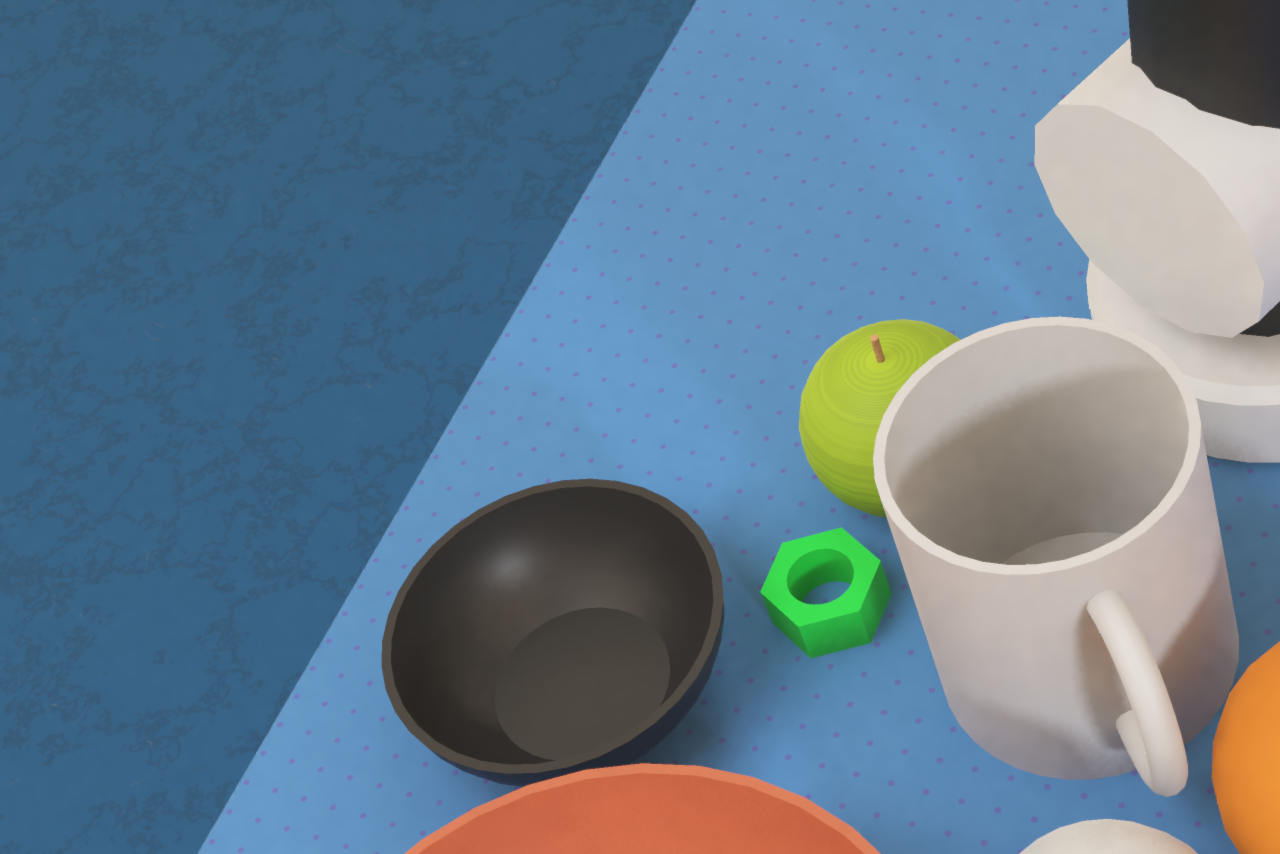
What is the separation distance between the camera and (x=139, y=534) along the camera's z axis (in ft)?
6.474

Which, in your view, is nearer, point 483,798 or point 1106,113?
point 1106,113

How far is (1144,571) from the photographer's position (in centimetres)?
68.6

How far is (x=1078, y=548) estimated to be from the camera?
2.607 ft

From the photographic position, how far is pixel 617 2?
2.210 metres

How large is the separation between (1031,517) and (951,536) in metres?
0.031

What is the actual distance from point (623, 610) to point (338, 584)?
108.6 centimetres

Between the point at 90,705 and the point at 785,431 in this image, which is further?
the point at 90,705

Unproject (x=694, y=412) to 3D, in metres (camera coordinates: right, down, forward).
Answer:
(0.018, -0.005, 0.875)

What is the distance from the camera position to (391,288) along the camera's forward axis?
6.780 feet

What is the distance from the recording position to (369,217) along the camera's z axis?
2125mm

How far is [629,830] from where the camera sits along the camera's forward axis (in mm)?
730

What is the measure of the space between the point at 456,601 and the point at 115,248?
1.424 meters

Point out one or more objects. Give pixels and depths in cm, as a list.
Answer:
- mug (1052, 487): 78.1 cm

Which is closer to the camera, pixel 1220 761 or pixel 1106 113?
pixel 1220 761

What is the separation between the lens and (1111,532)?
2.607 feet

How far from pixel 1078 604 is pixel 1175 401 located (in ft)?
0.215

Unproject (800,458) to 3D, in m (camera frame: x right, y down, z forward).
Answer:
(0.051, 0.010, 0.850)
